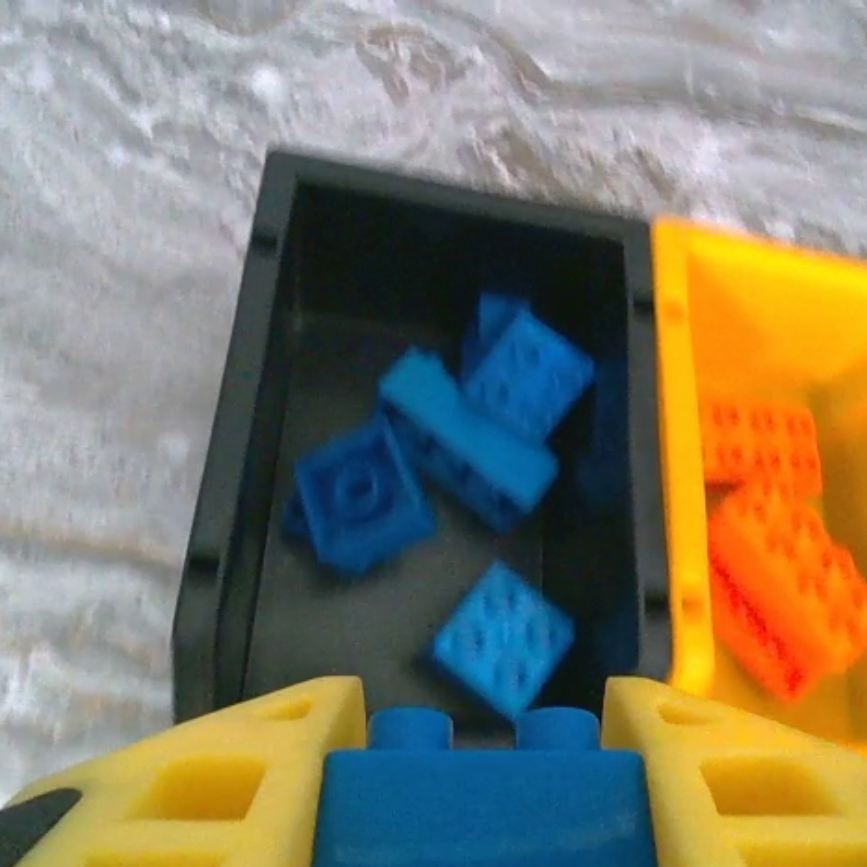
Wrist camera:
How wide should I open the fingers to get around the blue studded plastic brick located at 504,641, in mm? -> 33 millimeters.
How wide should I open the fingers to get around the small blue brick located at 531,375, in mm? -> 33 millimeters.
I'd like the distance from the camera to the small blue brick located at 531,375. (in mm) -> 237 millimeters.
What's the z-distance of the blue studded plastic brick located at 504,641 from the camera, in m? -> 0.214 meters.
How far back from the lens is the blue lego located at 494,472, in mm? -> 238 millimeters.
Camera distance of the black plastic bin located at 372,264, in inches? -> 9.7 inches.
